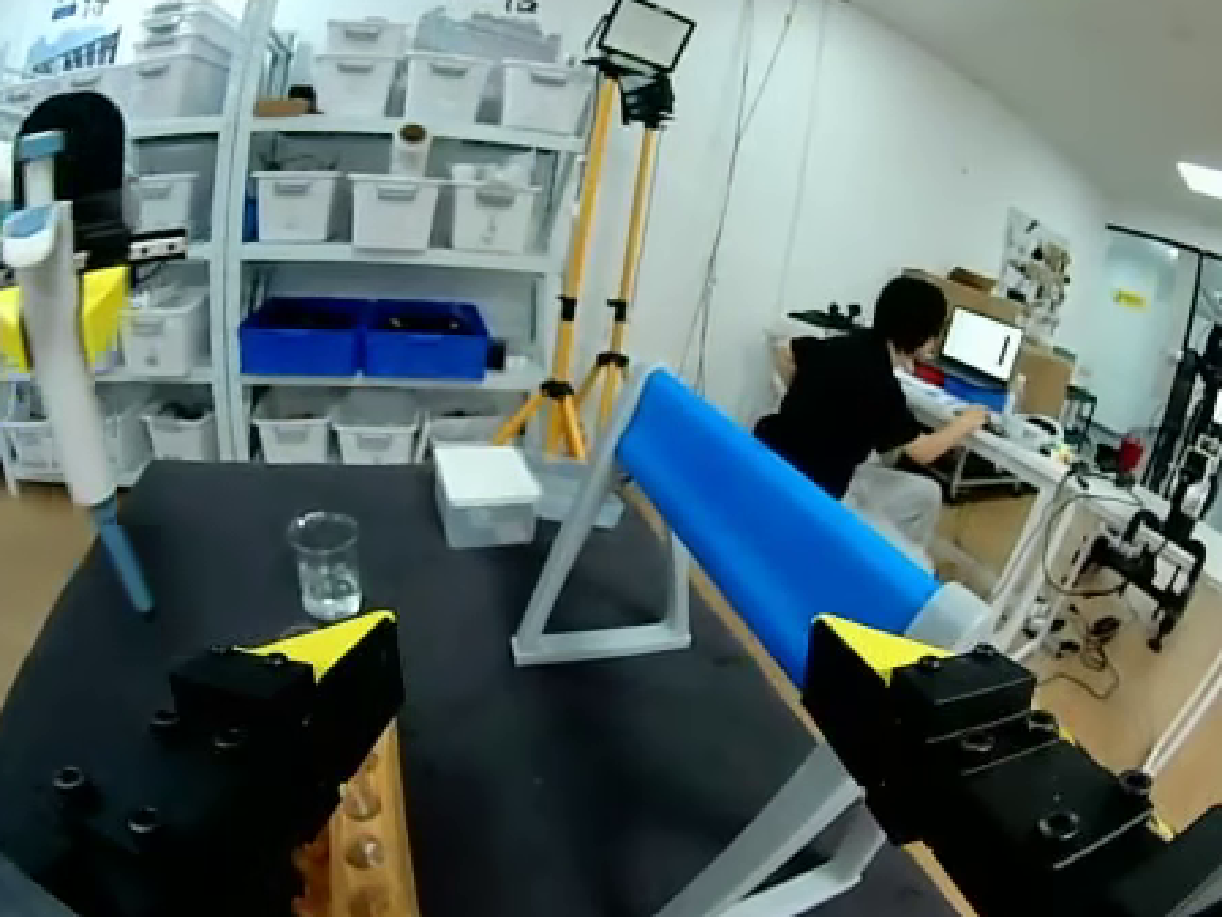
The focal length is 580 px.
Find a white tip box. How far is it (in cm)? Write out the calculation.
Location: (488, 493)
Opposite edges: (436, 495), (540, 495)
Span in the image = 540 − 436 = 104 px
Actual span ≈ 11.3 cm
Depth = focal length × actual span ÷ span in the image = 580 × 11.3 ÷ 104 = 63.0 cm
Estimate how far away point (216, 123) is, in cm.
131.2
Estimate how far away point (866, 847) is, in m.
0.237
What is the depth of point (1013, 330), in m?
1.681
